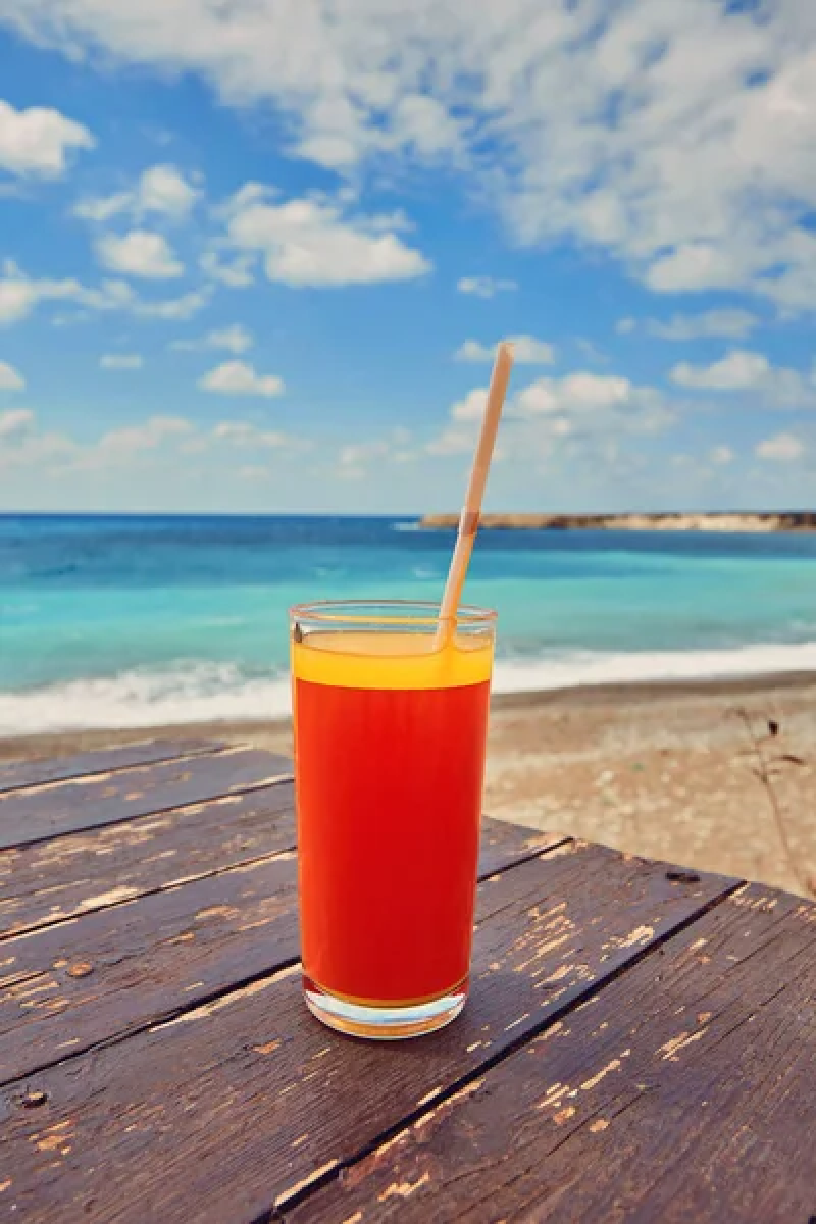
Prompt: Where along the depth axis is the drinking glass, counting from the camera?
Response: The drinking glass sits about 42.4 centimetres away.

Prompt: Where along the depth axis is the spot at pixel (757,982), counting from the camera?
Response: The spot at pixel (757,982) sits about 46.3 centimetres away.

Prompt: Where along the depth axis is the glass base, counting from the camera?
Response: The glass base sits about 42.2 centimetres away.

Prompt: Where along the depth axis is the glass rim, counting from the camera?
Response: The glass rim sits about 45.3 centimetres away.

